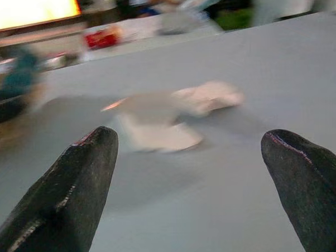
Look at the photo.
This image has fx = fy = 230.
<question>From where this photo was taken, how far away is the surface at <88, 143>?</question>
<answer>The camera is 3.1 in from the surface at <88, 143>.</answer>
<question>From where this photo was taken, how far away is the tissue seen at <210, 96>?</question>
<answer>The camera is 11.4 in from the tissue seen at <210, 96>.</answer>
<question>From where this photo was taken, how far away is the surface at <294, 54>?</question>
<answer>The camera is 14.2 in from the surface at <294, 54>.</answer>
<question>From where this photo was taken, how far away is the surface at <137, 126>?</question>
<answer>The camera is 10.3 in from the surface at <137, 126>.</answer>
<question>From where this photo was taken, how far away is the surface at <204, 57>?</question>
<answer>The camera is 15.1 in from the surface at <204, 57>.</answer>
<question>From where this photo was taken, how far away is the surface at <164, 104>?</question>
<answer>The camera is 11.4 in from the surface at <164, 104>.</answer>
